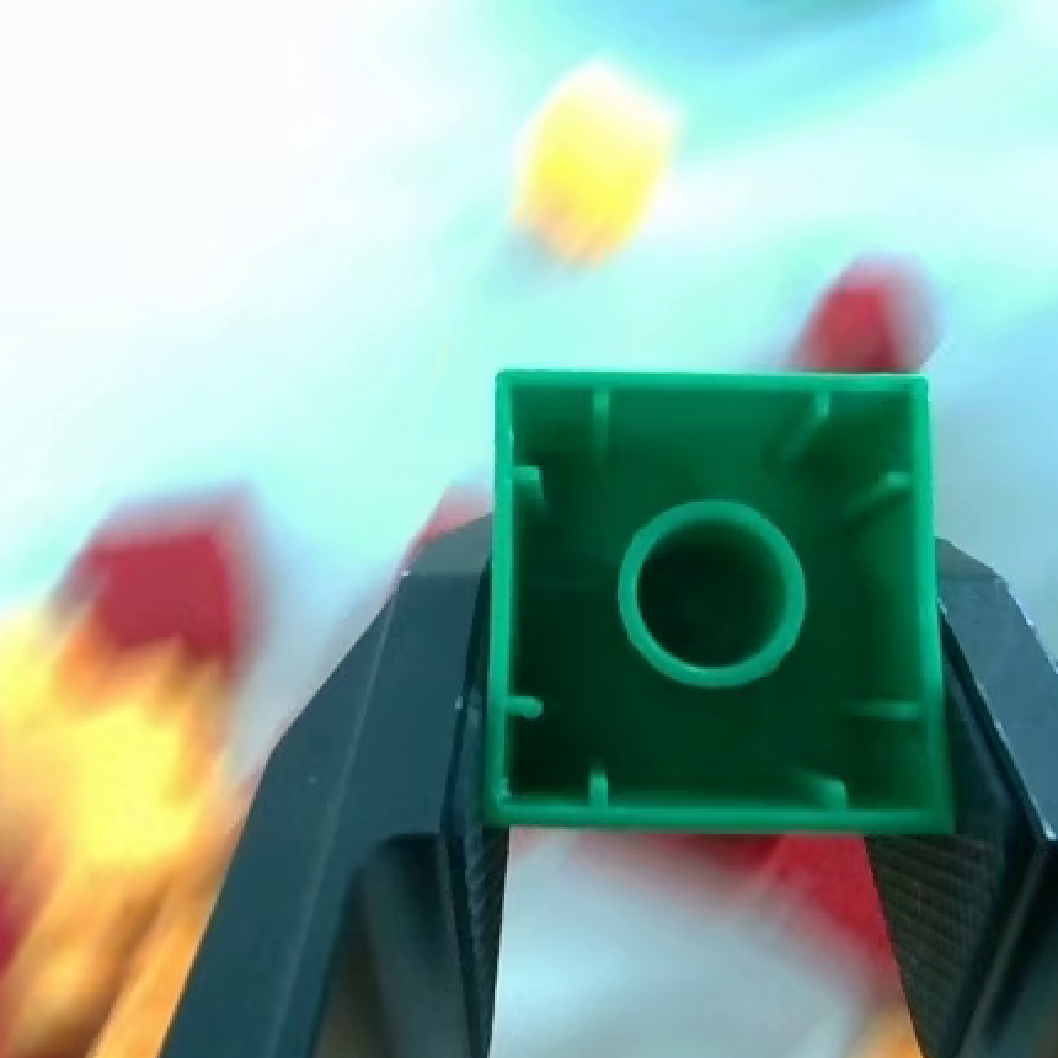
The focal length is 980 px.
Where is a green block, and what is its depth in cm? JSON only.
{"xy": [731, 591], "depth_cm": 8.0}
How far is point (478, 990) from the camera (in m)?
0.07
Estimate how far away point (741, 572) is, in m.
0.08
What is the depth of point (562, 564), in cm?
7.8
